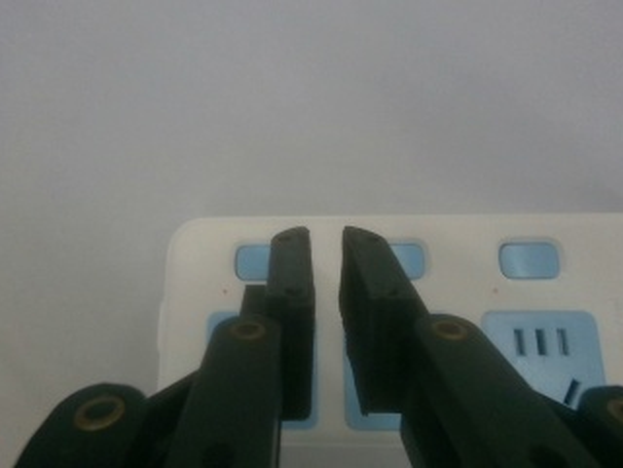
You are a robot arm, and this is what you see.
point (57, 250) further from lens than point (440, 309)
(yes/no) Yes
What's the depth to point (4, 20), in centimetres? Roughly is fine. 19 cm
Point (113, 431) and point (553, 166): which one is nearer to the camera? Point (113, 431)
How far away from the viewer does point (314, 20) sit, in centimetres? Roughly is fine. 19 cm
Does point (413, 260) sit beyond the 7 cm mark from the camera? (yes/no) Yes
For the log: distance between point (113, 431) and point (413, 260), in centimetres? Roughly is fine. 10 cm
